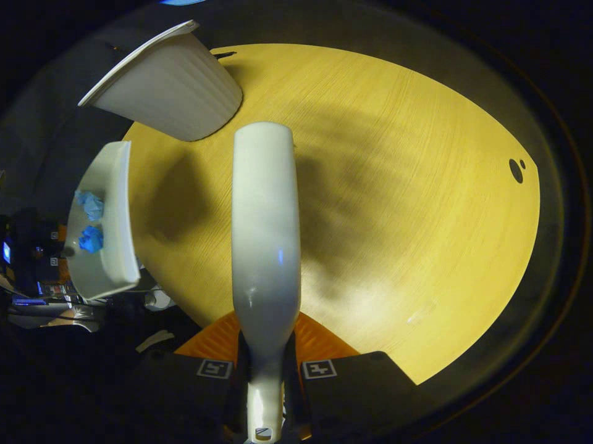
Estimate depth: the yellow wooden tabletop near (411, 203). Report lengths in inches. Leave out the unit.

8.6

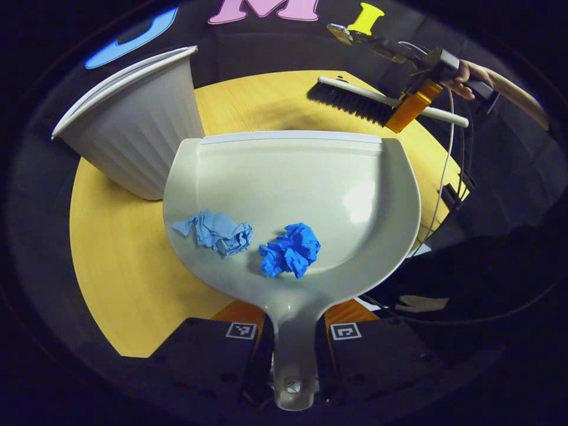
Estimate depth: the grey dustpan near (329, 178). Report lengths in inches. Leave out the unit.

5.9

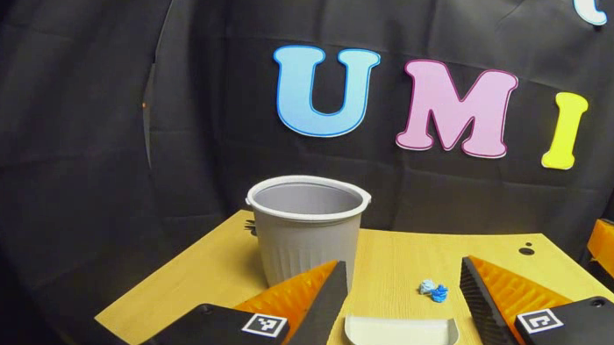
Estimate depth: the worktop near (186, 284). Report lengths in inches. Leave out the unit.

22.0

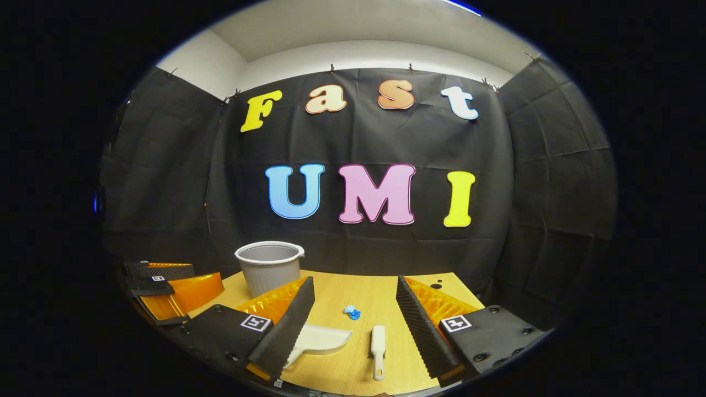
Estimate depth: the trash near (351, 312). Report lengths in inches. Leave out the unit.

18.5

